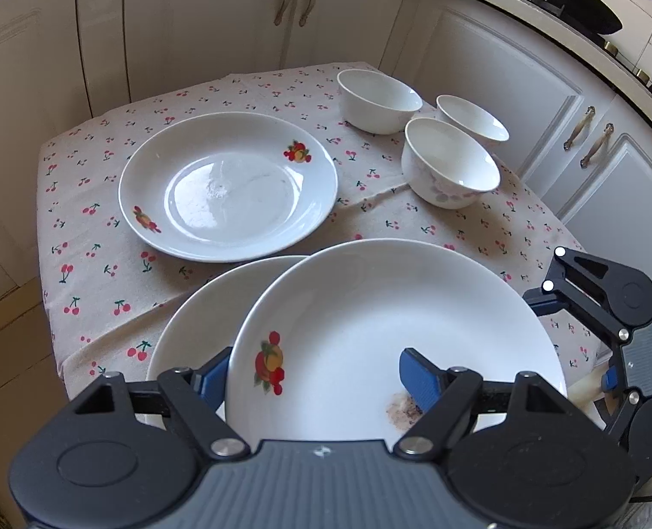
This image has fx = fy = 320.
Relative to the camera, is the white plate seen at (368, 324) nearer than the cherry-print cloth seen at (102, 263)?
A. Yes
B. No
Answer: A
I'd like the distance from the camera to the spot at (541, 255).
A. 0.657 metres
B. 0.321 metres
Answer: B
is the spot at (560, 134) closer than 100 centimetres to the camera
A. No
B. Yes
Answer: B
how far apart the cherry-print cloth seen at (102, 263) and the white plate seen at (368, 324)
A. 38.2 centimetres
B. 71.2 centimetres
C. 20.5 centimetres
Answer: C
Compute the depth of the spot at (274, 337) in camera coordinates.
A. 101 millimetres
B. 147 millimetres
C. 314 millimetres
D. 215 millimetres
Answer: B
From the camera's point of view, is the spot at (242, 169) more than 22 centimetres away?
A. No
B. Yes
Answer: B
